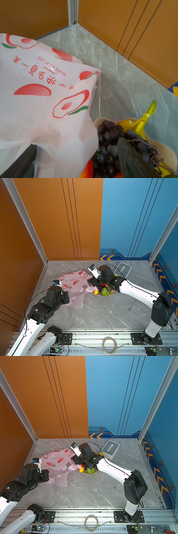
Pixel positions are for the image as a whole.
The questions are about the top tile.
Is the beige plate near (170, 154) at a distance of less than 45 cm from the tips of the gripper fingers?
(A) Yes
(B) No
A

